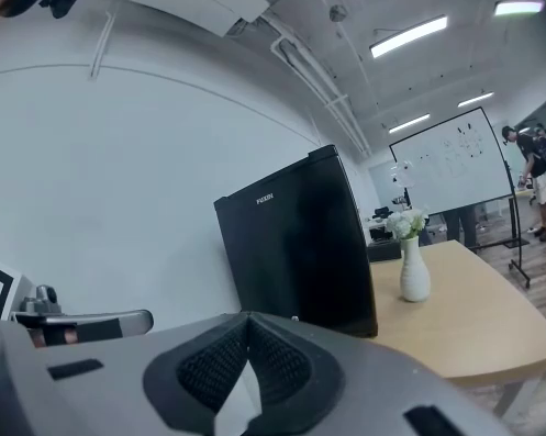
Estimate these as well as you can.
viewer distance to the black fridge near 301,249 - 41.8 cm
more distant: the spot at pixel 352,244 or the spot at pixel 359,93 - the spot at pixel 359,93
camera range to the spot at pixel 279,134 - 159.8 cm
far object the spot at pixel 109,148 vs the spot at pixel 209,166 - the spot at pixel 209,166
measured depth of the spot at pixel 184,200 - 66.5 cm
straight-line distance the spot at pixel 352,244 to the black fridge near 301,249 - 12.2 cm
